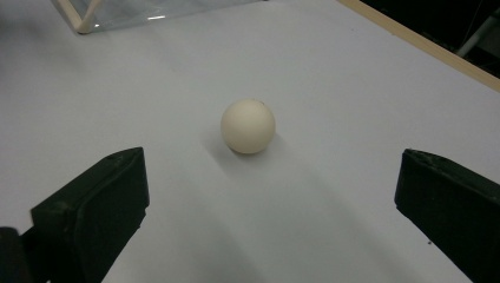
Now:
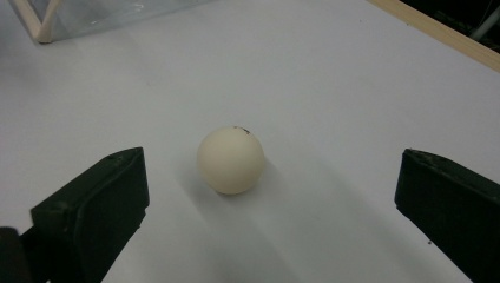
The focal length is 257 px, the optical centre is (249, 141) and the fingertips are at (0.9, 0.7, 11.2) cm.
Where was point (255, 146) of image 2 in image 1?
[269, 115]
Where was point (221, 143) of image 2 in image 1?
[242, 110]
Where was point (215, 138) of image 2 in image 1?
[237, 106]
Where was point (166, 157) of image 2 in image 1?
[191, 127]
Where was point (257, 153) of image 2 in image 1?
[270, 120]
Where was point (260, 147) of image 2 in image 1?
[272, 117]
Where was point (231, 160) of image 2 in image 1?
[250, 123]
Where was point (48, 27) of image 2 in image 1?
[88, 21]
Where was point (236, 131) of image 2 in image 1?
[254, 102]
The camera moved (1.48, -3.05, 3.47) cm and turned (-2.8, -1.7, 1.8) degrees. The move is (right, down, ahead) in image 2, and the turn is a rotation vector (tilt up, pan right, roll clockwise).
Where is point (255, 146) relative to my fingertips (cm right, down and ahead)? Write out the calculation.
Same point in image 1: (269, 115)
Lens distortion: small
Corrected for the turn = (269, 115) rotated by (2.8, 1.7, -1.8) degrees = (276, 101)
Parallax in y = 101 - 146 = -45 px
Pixels from centre = 101 - 141 = -40 px
Depth = (focal length · move down - pixels from centre · move ahead) / parallax = (257 · (-3.05) - (-40) · 3.47) / (-45) = (-783.85 - (-138.8)) / (-45) = -645.05 / (-45) = 14.3 cm
Right of the camera = (x - centre x) · depth / focal length = (255 - 249) · 14.3 / 257 = 0.3 cm
Down from the camera = (y - centre y) · depth / focal length = (146 - 141) · 14.3 / 257 = 0.3 cm
From the fingertips = (right, down, depth) - fingertips = (0.3, 0.3, 14.3) - (0.9, 0.7, 11.2) = (-0.6, -0.4, 3.1) cm
Between the fingers? no
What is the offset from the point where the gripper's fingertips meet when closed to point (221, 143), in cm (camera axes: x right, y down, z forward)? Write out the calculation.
Same point in image 1: (242, 110)
Lens distortion: small
Corrected for the turn = (242, 110) rotated by (2.8, 1.7, -1.8) degrees = (248, 97)
Parallax in y = 97 - 143 = -46 px
Pixels from centre = 97 - 141 = -44 px
Depth = (focal length · move down - pixels from centre · move ahead) / parallax = (257 · (-3.05) - (-44) · 3.47) / (-46) = (-783.85 - (-152.68)) / (-46) = -631.17 / (-46) = 13.7 cm
Right of the camera = (x - centre x) · depth / focal length = (221 - 249) · 13.7 / 257 = -1.5 cm
Down from the camera = (y - centre y) · depth / focal length = (143 - 141) · 13.7 / 257 = 0.1 cm
From the fingertips = (right, down, depth) - fingertips = (-1.5, 0.1, 13.7) - (0.9, 0.7, 11.2) = (-2.4, -0.6, 2.5) cm
Between the fingers? no
